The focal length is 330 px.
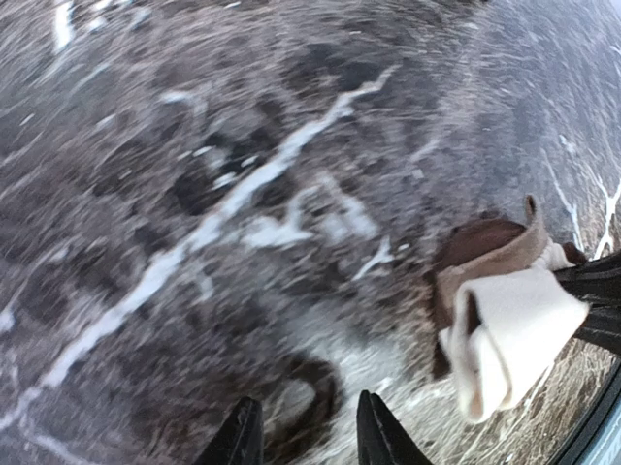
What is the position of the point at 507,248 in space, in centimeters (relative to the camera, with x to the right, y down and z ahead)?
(7.8, 0.5, 11.0)

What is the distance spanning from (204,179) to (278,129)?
30 mm

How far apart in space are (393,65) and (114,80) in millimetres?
106

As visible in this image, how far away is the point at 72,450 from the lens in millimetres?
77

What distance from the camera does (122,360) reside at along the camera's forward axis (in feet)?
0.28

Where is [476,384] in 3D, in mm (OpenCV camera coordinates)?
(57, 49, 91)

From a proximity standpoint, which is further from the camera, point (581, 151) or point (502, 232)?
point (581, 151)

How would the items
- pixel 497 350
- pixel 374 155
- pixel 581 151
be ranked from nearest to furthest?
pixel 497 350
pixel 374 155
pixel 581 151

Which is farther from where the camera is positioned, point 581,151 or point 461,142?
point 581,151

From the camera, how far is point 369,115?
0.380ft

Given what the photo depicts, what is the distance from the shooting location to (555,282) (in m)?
0.10

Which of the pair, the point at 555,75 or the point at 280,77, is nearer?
the point at 280,77

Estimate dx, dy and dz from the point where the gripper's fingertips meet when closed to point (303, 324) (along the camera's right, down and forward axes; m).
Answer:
(-0.002, -0.023, 0.012)

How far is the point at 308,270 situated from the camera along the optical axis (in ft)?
0.34

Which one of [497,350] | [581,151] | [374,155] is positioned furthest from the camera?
[581,151]

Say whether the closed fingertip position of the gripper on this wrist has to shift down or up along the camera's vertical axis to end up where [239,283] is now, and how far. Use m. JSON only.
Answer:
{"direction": "up", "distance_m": 0.037}

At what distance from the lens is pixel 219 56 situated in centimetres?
10.3

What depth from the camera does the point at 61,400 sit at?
0.258ft

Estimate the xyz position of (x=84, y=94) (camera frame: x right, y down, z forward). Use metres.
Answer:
(-0.073, -0.047, 0.089)

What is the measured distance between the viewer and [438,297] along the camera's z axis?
11.6 centimetres

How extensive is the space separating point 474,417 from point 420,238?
0.220 feet

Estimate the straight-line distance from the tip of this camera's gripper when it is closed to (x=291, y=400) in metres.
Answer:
0.01

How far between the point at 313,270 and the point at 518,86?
155 millimetres

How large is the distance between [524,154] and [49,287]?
0.681ft

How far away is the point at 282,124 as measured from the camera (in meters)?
0.11

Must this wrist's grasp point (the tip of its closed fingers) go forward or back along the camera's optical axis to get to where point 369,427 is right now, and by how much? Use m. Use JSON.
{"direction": "back", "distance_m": 0.017}
